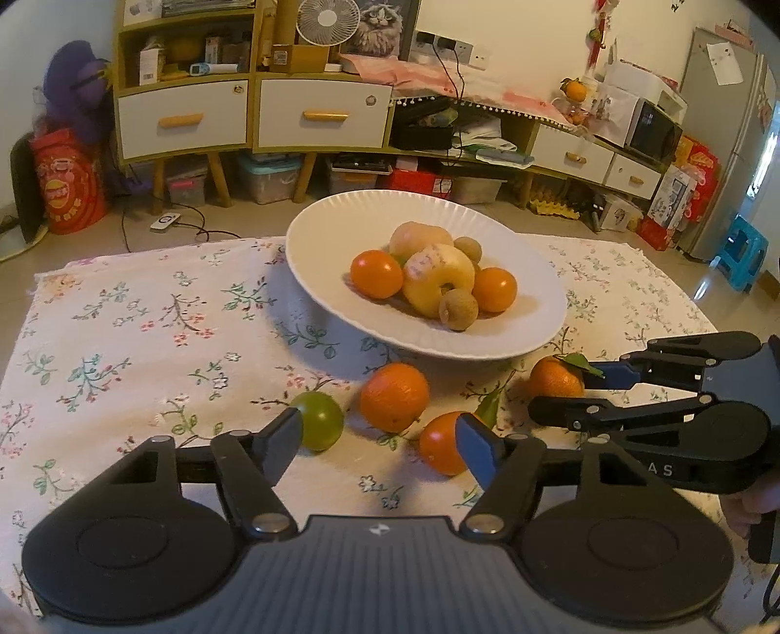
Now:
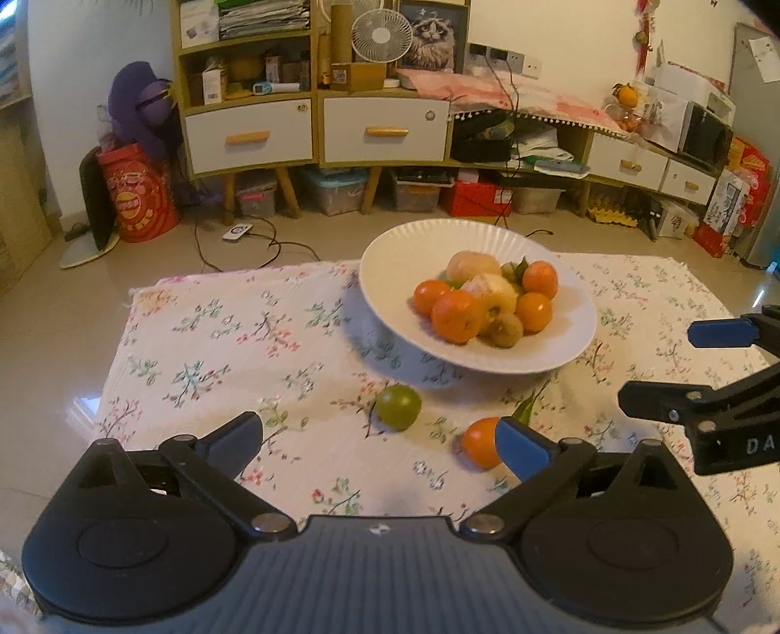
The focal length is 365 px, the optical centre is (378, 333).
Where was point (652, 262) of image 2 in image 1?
[608, 246]
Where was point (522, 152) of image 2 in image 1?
[464, 141]
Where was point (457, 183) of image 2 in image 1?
[395, 171]
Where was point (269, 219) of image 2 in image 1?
[198, 208]
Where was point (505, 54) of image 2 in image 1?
[453, 43]
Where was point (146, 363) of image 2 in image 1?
[41, 358]
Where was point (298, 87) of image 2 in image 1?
[236, 67]
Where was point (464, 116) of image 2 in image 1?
[406, 102]
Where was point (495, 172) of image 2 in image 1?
[435, 161]
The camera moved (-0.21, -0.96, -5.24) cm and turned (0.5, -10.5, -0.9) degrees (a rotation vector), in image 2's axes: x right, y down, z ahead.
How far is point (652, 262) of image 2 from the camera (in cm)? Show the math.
Same point in image 1: (608, 246)
Lens distortion: too large to triangulate
Depth by eye ≈ 43.4 cm
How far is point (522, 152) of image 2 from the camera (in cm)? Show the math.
Same point in image 1: (464, 141)
Lens distortion: too large to triangulate
Depth by eye ≈ 101.8 cm
